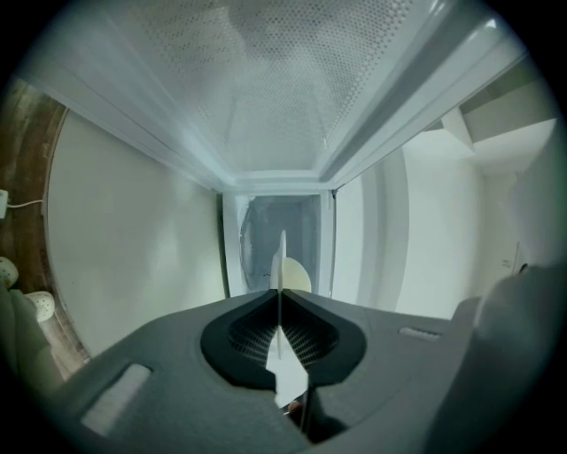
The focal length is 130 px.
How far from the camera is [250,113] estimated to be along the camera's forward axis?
0.088m

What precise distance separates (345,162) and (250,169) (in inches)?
5.06

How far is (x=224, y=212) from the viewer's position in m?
0.265

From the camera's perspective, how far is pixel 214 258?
0.263 metres

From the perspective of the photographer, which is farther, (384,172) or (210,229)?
(384,172)

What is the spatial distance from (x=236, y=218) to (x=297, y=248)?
32.5cm

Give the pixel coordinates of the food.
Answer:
(298, 277)

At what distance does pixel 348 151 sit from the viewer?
123mm

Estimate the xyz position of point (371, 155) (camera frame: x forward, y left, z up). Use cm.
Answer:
(11.8, -9.6, 7.3)

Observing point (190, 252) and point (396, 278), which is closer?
point (190, 252)

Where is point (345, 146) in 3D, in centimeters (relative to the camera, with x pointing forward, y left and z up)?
(12.0, -6.7, 8.1)

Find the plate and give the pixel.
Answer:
[282,258]

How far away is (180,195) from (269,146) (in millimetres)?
141

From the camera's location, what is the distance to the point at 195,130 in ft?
0.311

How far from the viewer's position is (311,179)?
8.33 inches

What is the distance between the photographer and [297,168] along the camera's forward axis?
0.611ft

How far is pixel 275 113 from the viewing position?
88mm

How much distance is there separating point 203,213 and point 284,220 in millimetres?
340

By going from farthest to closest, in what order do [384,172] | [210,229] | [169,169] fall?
1. [384,172]
2. [210,229]
3. [169,169]
